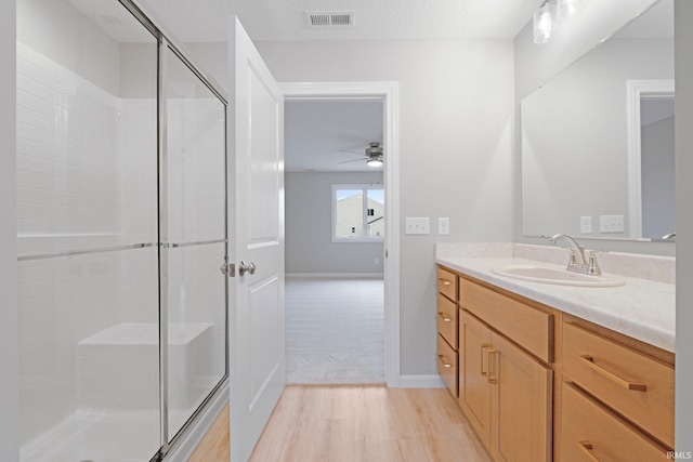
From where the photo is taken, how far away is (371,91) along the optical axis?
2.30m

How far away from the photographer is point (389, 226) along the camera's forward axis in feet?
7.65

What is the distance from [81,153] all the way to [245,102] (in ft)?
4.04

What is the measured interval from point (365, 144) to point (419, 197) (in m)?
3.36

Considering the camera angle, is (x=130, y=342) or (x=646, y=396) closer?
(x=646, y=396)

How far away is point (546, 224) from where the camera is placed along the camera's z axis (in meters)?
2.03

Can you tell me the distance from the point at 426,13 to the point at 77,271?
98.6 inches

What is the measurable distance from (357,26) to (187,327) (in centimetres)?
214

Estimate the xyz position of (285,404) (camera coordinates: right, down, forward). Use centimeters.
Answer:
(-37, 105, 209)

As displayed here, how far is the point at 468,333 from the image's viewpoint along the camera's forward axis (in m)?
1.73

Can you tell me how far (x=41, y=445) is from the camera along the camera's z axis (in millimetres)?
1644

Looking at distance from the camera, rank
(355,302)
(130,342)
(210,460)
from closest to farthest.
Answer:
(210,460), (130,342), (355,302)

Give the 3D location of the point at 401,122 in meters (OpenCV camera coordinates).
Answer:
(0.37, -0.73, 2.32)

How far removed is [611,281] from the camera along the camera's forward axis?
1210 mm

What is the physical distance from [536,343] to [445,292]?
3.36ft

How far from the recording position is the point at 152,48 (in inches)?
73.6

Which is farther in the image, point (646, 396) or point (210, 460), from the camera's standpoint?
point (210, 460)

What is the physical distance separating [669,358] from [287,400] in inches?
76.3

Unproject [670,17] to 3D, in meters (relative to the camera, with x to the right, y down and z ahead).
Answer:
(1.19, -0.79, 1.27)

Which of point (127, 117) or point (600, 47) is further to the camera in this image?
point (127, 117)

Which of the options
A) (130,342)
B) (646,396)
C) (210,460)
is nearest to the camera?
(646,396)

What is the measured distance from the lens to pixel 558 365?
101 cm

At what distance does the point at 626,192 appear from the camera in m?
1.48
